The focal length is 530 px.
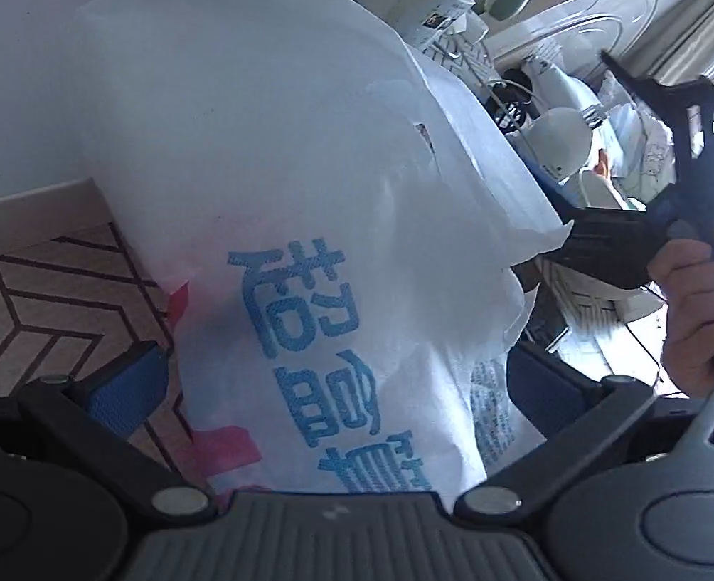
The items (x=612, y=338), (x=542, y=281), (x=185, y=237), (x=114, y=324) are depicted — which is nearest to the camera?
(x=185, y=237)

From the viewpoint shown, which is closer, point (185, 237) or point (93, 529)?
point (93, 529)

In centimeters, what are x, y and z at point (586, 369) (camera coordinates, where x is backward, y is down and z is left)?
(-44.6, 7.6, -20.7)

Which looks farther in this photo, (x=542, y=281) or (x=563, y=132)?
(x=563, y=132)

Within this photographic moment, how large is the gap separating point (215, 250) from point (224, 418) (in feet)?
0.185

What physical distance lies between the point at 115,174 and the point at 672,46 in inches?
111.12

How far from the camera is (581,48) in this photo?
158.8 centimetres

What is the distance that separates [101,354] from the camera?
18.3 centimetres

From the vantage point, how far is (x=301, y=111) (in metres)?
0.151

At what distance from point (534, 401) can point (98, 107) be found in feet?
0.501

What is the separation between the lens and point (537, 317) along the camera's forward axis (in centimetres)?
39.1

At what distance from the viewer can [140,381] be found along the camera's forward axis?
0.379 feet

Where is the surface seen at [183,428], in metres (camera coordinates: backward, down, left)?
(-0.193, 0.055, 0.066)

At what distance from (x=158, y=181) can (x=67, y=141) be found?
9.7 centimetres

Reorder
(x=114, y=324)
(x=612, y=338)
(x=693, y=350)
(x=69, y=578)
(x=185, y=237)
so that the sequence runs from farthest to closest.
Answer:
(x=612, y=338), (x=693, y=350), (x=114, y=324), (x=185, y=237), (x=69, y=578)

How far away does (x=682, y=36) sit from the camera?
206.5cm

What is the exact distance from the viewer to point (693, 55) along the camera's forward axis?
2043 mm

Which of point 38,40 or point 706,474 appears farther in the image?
point 38,40

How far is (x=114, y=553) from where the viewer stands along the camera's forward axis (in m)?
0.051

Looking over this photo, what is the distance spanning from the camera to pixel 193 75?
145 mm

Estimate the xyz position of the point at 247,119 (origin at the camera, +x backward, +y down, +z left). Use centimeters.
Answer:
(-14.7, -4.9, 3.2)

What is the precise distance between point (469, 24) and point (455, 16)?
0.233 metres

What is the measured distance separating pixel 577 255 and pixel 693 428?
23.6 cm
